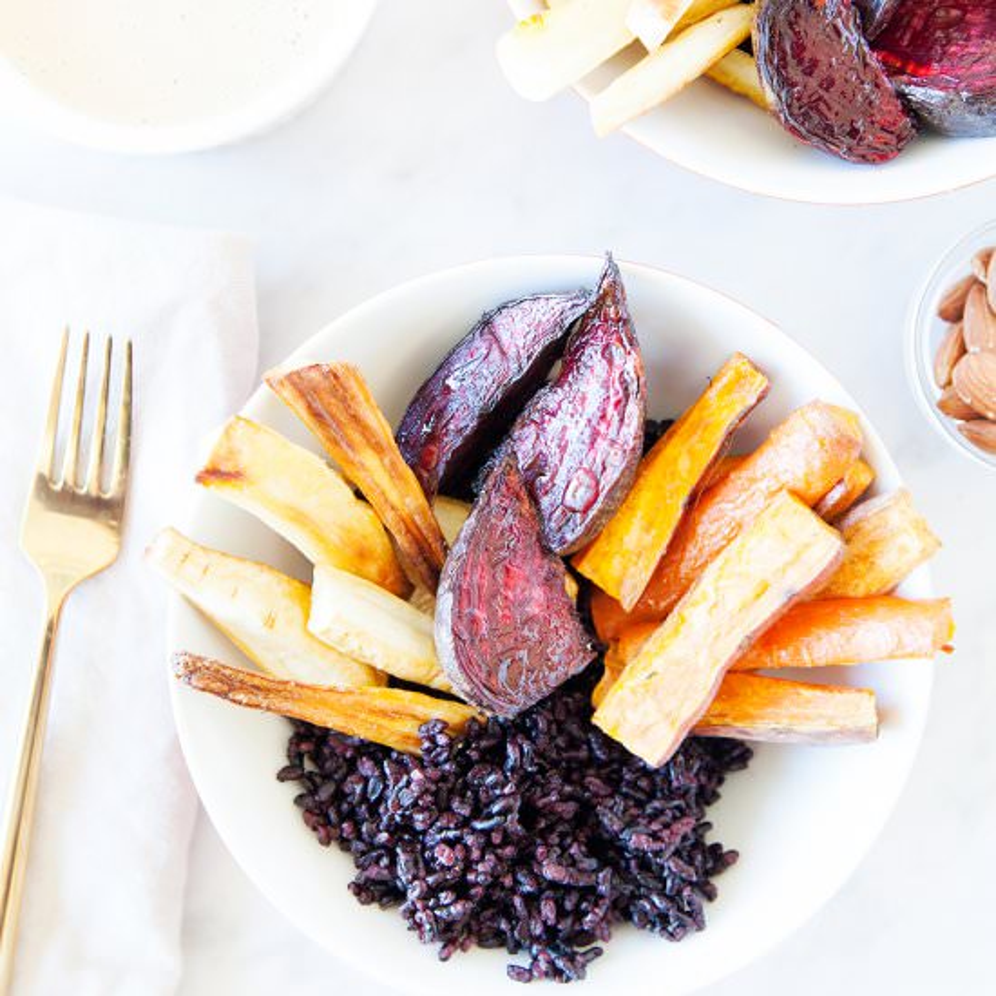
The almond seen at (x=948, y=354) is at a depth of 538mm.
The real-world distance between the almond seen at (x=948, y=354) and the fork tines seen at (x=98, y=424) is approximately 212mm.
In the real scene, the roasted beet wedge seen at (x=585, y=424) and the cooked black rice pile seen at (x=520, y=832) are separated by 90mm, point to point.
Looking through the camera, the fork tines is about 526mm away.
